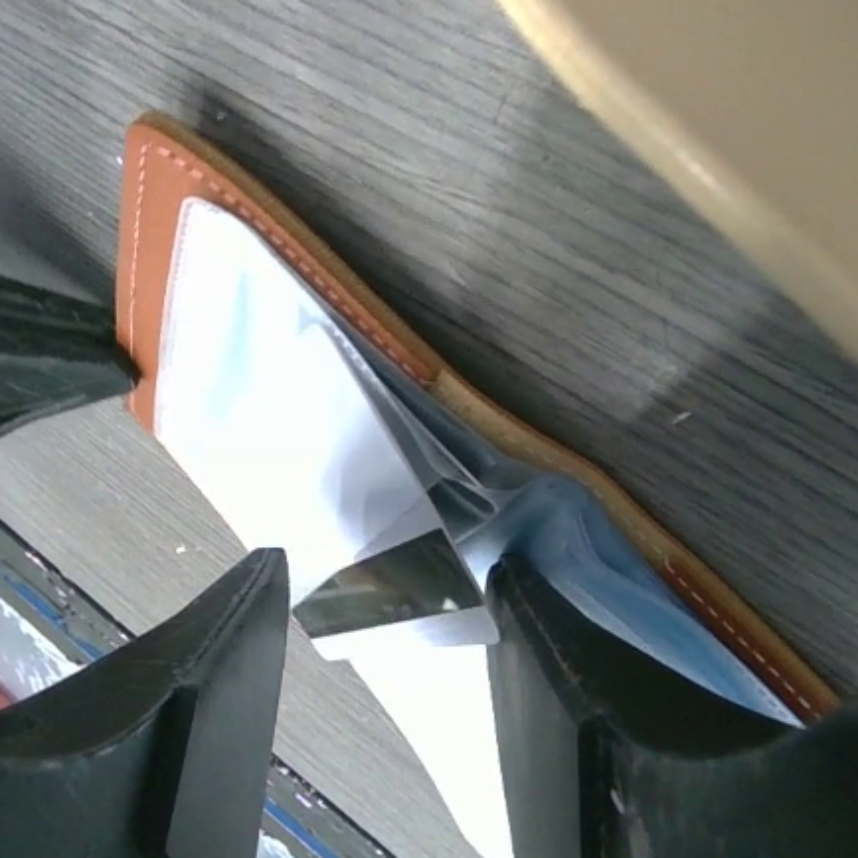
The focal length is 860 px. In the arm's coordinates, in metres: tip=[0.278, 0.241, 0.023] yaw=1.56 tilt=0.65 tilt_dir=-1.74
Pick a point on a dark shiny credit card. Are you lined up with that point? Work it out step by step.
Dark shiny credit card: at (412, 582)
Going straight down, the gripper lands at: (381, 570)
Error right in the picture ≈ 0.007 m
Error up in the picture ≈ 0.003 m
Picture right, in the arm's axes = (cos(yaw), sin(yaw)) = (cos(1.56), sin(1.56)) = (0.011, 1.000)
Picture up, in the arm's axes = (-sin(yaw), cos(yaw)) = (-1.000, 0.011)
Move = error right × picture right + error up × picture up = 0.007 × (0.011, 1.000) + 0.003 × (-1.000, 0.011) = (-0.003, 0.007) m
New position = tip + move = (0.278, 0.241) + (-0.003, 0.007) = (0.275, 0.248) m
Length of the move = √((-0.003)² + 0.007²) = 0.008 m
Lined up (within 0.02 m)? 0.008 < 0.02, so yes
